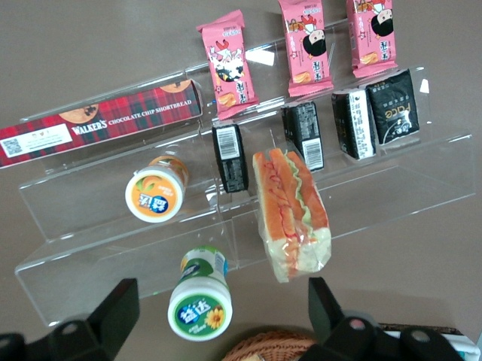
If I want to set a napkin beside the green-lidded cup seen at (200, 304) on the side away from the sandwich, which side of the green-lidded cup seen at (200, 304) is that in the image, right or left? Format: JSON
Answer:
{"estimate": "left"}
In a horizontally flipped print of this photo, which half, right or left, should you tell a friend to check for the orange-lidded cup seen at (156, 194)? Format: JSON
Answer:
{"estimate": "right"}
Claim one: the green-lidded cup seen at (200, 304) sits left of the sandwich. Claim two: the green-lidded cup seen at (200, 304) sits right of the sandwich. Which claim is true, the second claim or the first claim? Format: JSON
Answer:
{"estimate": "the first claim"}
